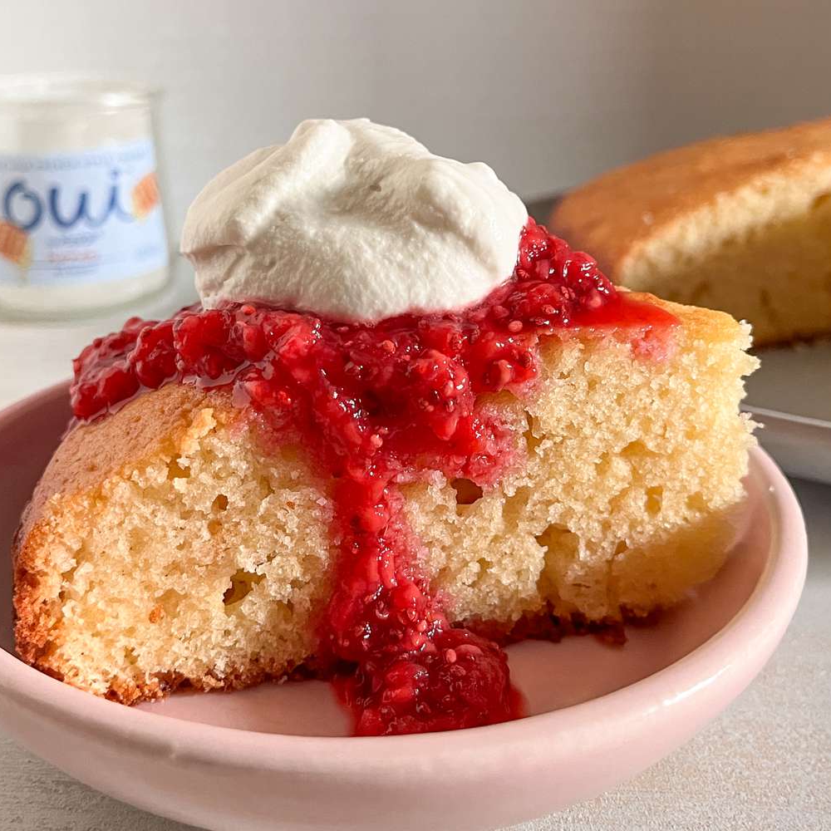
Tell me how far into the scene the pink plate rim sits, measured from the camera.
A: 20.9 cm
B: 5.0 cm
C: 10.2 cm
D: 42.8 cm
A

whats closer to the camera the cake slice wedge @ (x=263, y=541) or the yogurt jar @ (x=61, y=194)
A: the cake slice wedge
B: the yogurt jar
A

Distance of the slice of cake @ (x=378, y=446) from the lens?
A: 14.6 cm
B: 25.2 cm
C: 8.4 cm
B

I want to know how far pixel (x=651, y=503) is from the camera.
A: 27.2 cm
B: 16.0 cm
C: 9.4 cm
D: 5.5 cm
A

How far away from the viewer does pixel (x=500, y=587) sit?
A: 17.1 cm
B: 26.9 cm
B

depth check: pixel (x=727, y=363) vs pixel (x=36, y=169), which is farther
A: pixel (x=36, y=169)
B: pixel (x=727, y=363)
A

